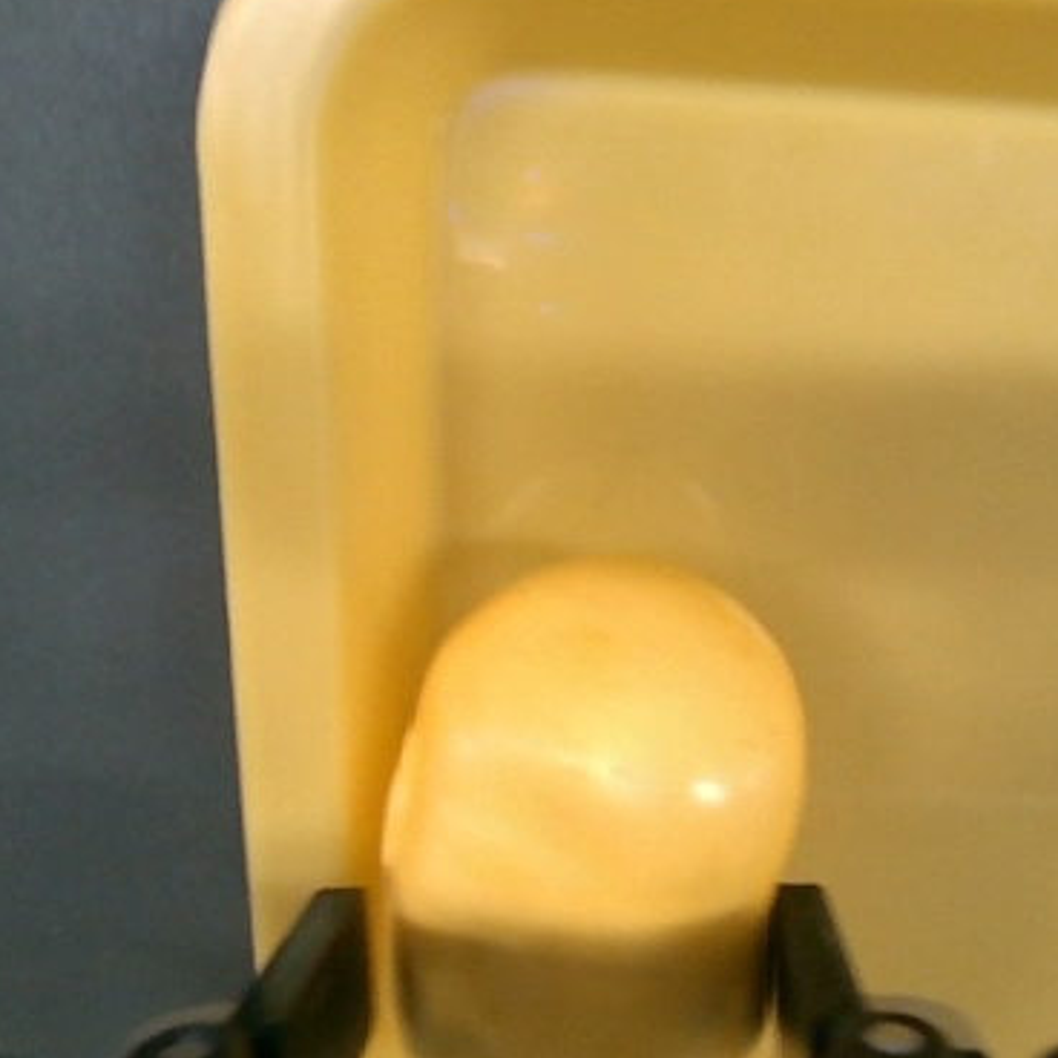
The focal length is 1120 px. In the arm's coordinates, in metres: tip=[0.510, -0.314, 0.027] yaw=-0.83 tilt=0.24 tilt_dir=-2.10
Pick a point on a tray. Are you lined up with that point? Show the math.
Tray: pixel (1007, 265)
Where the gripper would land: (571, 988)
Gap right in the image: about 0.070 m
Gap up in the image: about 0.100 m
Image right, in the arm's axes = (cos(yaw), sin(yaw)) = (cos(-0.83), sin(-0.83)) = (0.675, -0.738)
Image up, in the arm's axes = (-sin(yaw), cos(yaw)) = (0.738, 0.675)
Move = gap right * image right + gap up * image up = 0.070 * (0.675, -0.738) + 0.100 * (0.738, 0.675) = (0.121, 0.016) m
Goal = tip + move = (0.510, -0.314) + (0.121, 0.016) = (0.631, -0.298) m
Distance to move = sqrt(0.121^2 + 0.016^2) = 0.122 m
Lined up (within 0.02 m)? 0.122 >= 0.02, so no
